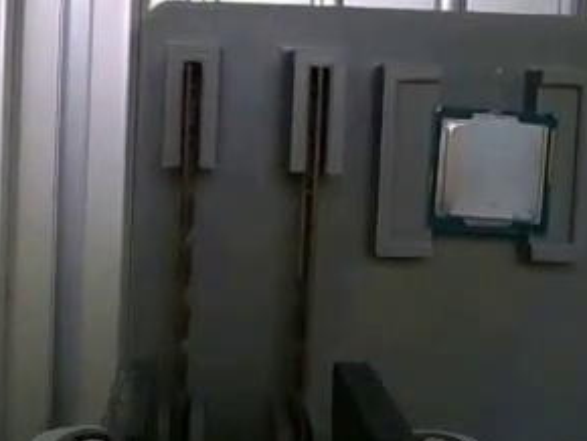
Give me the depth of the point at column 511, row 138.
Somewhere near 24.3 centimetres.
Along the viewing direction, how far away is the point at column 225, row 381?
Its depth is about 25.6 centimetres.
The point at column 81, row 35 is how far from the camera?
Looks like 24.2 centimetres.
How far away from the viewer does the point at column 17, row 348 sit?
25.5 centimetres from the camera.
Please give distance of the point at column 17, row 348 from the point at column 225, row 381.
I'd say 6.8 centimetres.
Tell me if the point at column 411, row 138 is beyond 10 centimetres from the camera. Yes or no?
yes
